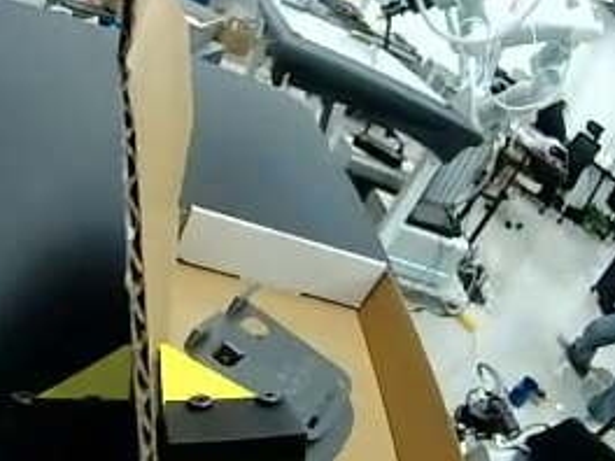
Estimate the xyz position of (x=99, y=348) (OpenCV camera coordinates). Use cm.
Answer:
(-9.3, 5.7, 20.9)

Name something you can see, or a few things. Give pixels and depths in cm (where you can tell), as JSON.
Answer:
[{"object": "lid", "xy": [152, 91]}, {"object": "stand", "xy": [276, 376], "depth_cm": 23.0}]

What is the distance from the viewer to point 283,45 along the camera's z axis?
1.258 meters

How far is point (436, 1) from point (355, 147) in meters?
0.990

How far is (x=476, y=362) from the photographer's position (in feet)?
6.380

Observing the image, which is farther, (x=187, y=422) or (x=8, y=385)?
(x=8, y=385)

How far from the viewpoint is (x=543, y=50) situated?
5.105ft

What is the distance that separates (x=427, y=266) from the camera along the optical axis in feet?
6.433

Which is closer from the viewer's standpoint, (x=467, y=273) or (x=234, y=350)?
(x=234, y=350)

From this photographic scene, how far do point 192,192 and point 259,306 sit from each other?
0.116 metres

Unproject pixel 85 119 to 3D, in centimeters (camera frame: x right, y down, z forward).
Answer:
(-18.5, -9.3, 37.5)

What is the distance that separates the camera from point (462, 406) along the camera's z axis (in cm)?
161.6

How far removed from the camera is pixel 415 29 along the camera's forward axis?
450.9 centimetres

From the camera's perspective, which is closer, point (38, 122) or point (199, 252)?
point (199, 252)

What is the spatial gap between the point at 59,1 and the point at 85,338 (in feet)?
5.047

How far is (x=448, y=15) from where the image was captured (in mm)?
1396

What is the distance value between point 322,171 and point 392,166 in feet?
6.083

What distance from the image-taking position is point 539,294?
9.789ft
